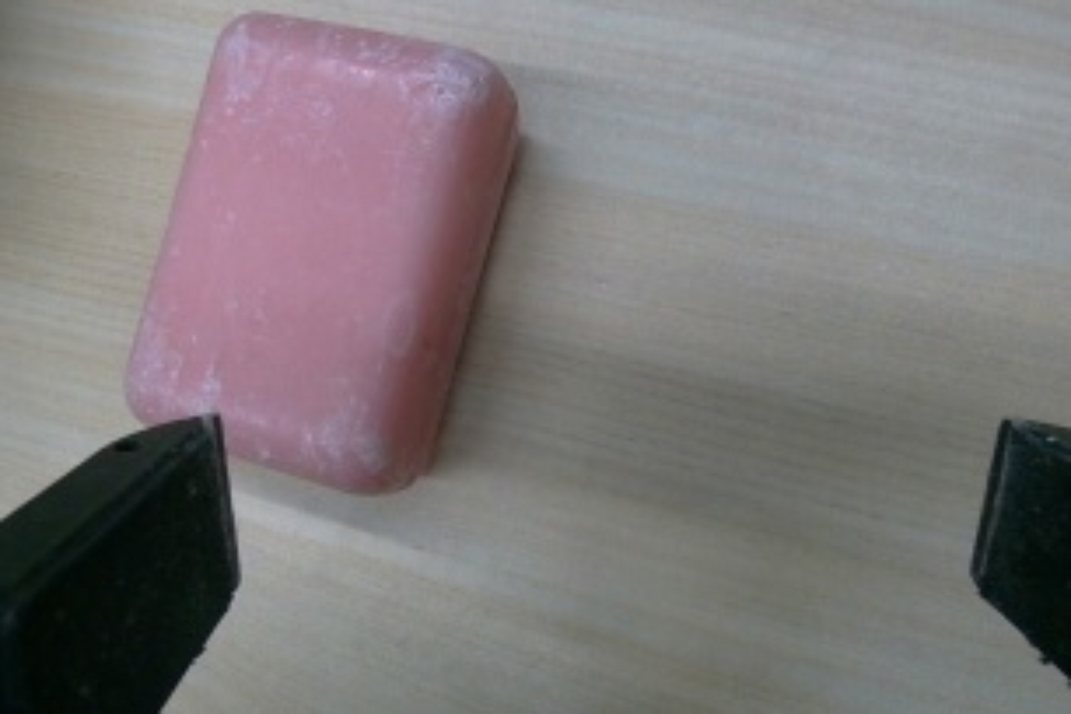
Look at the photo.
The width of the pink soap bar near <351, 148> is 55 mm.
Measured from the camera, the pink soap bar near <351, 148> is 125 mm away.
